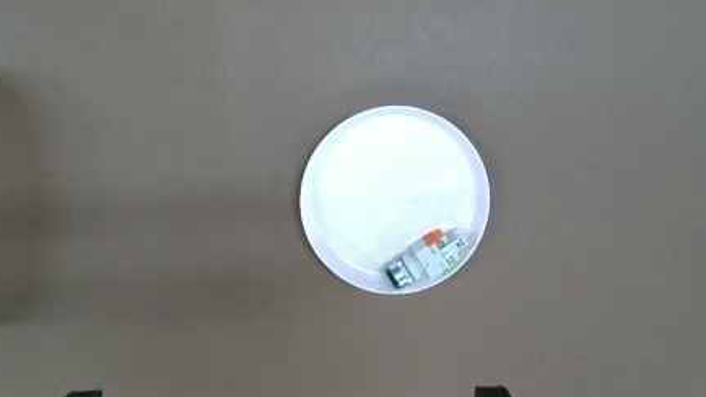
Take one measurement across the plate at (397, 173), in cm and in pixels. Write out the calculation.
Actual size ~ 18.4 cm
Edge pixels: (300, 200), (488, 200)
Size in pixels = 488 - 300 = 188 px
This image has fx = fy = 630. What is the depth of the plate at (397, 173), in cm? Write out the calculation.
Depth = focal length * actual size / size in pixels = 630 * 18.4 / 188 = 61.7 cm
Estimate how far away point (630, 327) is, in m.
0.65
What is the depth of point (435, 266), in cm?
60.3
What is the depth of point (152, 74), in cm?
61.4
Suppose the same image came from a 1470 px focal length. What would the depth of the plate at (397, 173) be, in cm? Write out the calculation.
Depth = focal length * actual size / size in pixels = 1470 * 18.4 / 188 = 143.9 cm
